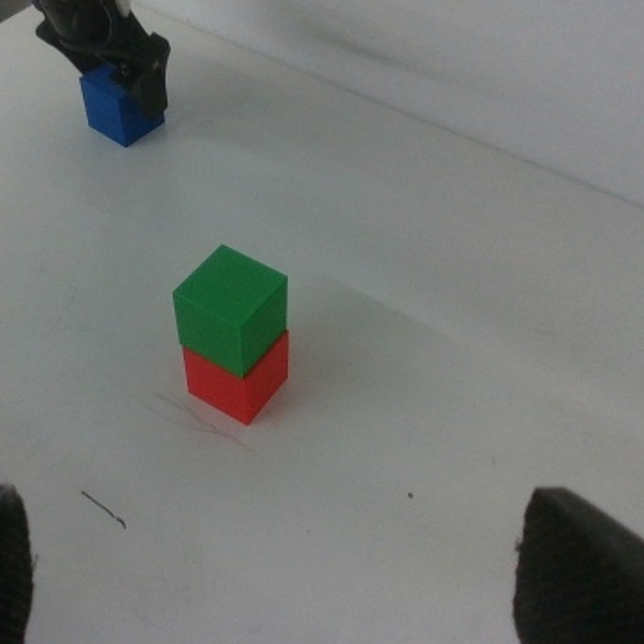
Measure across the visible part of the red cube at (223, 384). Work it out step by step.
Actual span ~ 7.0 cm
Opposite edges: (187, 391), (289, 374)
Span in the image = sqrt((289 - 187)**2 + (391 - 374)**2) = 103 px
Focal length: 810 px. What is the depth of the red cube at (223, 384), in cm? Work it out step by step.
Distance = focal length * actual span / span in the image = 810 * 7.0 / 103 = 55.0 cm
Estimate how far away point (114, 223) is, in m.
0.68
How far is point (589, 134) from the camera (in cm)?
66.1
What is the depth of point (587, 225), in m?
0.67
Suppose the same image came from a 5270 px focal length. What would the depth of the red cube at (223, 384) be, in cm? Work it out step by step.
Distance = focal length * actual span / span in the image = 5270 * 7.0 / 103 = 358.2 cm
